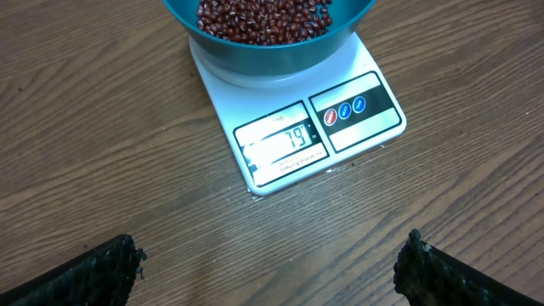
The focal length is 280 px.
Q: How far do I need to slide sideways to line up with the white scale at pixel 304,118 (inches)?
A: I'd say 1.1 in right.
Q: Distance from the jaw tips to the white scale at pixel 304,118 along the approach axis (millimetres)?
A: About 160 mm.
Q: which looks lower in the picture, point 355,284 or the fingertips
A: In the picture, point 355,284 appears lower than the fingertips.
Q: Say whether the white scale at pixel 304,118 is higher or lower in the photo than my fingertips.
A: In the photo, the white scale at pixel 304,118 appears higher than the fingertips.
